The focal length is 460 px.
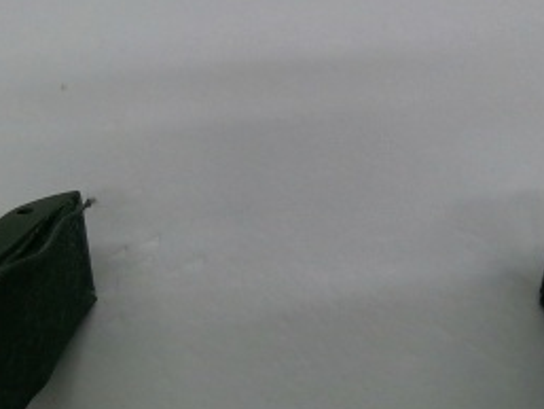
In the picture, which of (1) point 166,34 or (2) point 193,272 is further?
(1) point 166,34

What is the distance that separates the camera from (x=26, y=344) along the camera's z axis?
3.10 inches

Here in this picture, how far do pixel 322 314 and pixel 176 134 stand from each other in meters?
0.074

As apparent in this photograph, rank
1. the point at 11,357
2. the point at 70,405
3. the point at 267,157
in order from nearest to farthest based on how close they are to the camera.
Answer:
the point at 11,357 → the point at 70,405 → the point at 267,157

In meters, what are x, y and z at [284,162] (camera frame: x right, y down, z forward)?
(0.004, -0.013, 0.146)

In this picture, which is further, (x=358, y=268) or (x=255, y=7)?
(x=255, y=7)

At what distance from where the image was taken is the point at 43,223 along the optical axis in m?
0.086

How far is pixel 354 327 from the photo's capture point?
12.6 cm

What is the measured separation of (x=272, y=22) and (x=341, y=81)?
36mm

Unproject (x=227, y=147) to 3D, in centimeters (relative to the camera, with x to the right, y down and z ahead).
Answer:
(-1.4, -1.8, 14.9)

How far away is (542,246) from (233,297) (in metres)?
0.091

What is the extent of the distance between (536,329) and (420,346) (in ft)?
0.096

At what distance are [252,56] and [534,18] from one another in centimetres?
10.5

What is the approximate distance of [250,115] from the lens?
153 millimetres

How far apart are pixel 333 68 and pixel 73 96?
9.1 cm

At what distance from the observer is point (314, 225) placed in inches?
5.42

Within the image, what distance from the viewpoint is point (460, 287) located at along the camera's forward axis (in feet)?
0.425

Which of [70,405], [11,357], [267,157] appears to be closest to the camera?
[11,357]

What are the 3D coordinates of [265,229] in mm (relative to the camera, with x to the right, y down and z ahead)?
(-2, 8, 137)

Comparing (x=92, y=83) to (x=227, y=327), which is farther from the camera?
(x=92, y=83)

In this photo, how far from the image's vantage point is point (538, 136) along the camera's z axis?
149mm

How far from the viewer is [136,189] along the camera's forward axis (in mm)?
144

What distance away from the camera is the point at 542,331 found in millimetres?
115
